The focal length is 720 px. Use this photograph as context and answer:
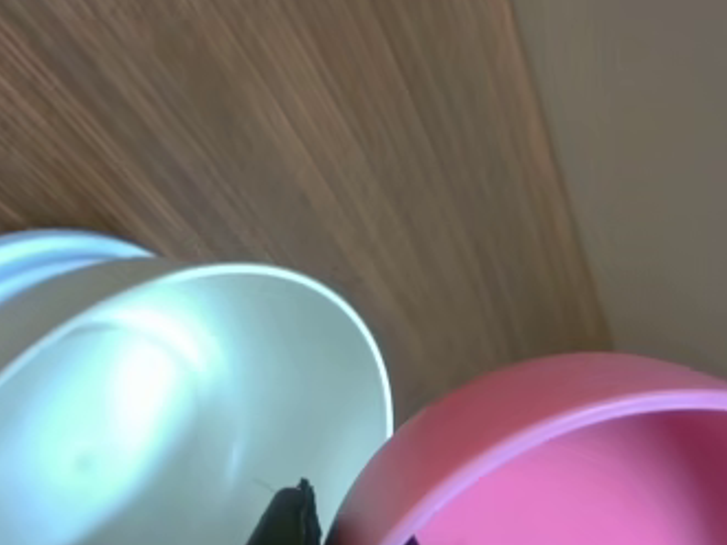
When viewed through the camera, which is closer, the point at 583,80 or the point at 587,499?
the point at 587,499

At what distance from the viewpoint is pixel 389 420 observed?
0.25 metres

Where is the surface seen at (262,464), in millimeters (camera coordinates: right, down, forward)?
(-39, 73, 271)

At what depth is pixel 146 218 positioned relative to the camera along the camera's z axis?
0.27 m

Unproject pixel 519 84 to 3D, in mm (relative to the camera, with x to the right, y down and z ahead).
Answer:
(95, -115, 442)

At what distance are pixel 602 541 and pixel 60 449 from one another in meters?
0.18

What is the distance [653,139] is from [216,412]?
314 millimetres

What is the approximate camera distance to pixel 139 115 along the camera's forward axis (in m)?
0.26

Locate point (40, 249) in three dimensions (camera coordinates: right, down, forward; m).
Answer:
(-0.103, -0.007, 0.224)

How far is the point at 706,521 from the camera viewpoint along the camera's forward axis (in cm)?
10.5

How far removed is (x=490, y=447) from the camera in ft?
0.24

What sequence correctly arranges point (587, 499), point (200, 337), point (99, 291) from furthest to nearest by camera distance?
point (200, 337) → point (99, 291) → point (587, 499)

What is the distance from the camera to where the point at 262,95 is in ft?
0.99

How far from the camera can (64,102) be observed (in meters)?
0.24

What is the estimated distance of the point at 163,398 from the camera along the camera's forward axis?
0.820 ft

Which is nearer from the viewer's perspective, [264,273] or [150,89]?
[264,273]

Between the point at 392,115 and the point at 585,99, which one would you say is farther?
the point at 585,99

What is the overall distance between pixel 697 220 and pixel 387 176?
226 millimetres

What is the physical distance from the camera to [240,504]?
276 millimetres

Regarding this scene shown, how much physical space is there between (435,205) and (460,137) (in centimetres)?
4.1

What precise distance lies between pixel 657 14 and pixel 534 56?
3.31 inches

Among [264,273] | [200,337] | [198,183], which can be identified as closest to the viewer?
[264,273]

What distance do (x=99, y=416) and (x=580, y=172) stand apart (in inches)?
14.71
